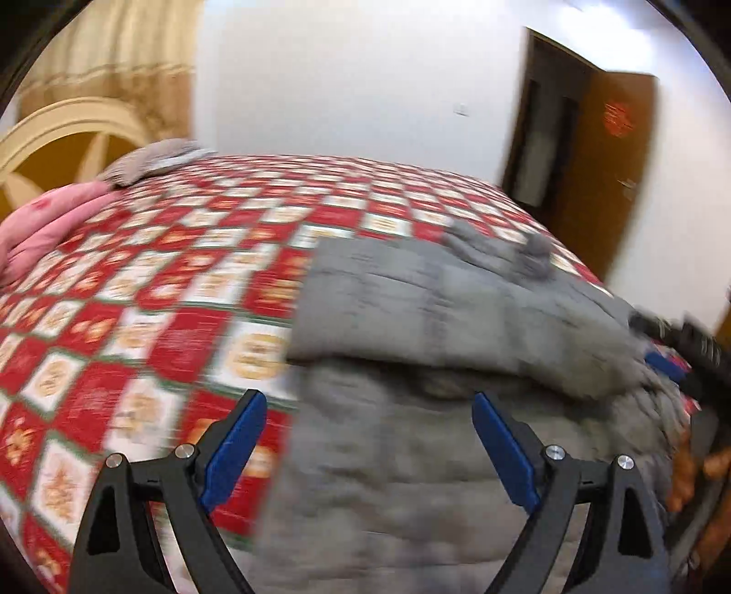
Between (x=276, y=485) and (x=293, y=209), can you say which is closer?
(x=276, y=485)

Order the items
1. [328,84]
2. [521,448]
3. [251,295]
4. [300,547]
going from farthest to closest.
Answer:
[328,84], [251,295], [300,547], [521,448]

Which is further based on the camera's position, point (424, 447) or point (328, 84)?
point (328, 84)

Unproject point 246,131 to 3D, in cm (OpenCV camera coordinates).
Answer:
(-96.3, -145.6, 175.7)

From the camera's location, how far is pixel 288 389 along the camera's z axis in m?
0.20

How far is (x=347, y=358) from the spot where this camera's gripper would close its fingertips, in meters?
0.07

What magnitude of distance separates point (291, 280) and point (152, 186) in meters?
0.89

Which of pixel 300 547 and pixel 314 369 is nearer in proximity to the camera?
pixel 300 547

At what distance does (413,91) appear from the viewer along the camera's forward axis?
158.7cm

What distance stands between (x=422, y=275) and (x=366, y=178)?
26.69 inches

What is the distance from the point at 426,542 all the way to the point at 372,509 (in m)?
0.04

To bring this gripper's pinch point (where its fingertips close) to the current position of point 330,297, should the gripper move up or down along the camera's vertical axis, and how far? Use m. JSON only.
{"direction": "up", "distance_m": 0.048}

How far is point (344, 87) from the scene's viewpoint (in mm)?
1578

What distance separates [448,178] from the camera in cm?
102.7

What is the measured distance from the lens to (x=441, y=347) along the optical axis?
185 mm

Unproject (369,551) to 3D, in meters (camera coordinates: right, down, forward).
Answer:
(0.001, 0.125, 0.109)

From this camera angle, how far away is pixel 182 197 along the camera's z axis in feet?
1.87

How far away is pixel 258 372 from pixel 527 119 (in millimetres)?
4086

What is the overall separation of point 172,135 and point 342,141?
1.25 meters

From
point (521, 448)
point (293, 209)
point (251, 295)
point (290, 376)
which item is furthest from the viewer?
point (293, 209)

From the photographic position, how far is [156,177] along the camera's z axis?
2.783 feet

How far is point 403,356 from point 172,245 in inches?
16.57

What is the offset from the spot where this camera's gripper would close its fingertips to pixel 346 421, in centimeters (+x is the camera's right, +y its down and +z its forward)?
(-1.3, 3.0, 3.1)

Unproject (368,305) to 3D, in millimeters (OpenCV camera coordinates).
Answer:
(0, -6, 216)

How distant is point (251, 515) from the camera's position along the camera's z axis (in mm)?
125

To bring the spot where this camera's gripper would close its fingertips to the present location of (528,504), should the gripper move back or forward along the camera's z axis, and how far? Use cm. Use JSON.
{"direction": "back", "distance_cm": 7.5}

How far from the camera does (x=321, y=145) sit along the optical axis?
73.70 inches
